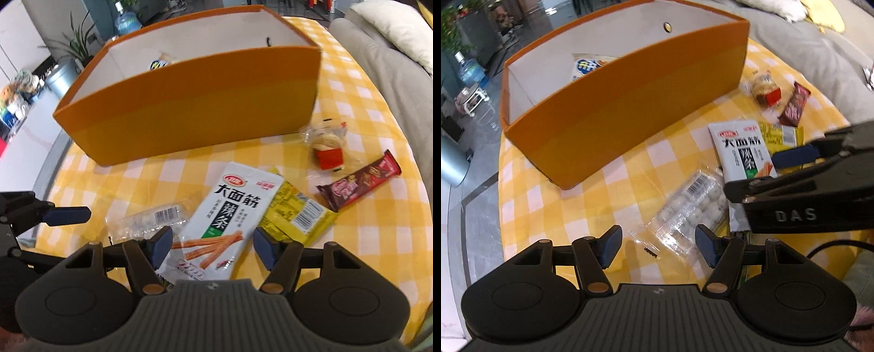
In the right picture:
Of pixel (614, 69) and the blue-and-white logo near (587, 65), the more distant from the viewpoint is the blue-and-white logo near (587, 65).
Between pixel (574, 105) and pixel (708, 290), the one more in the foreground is pixel (708, 290).
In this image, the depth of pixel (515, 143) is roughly 135 mm.
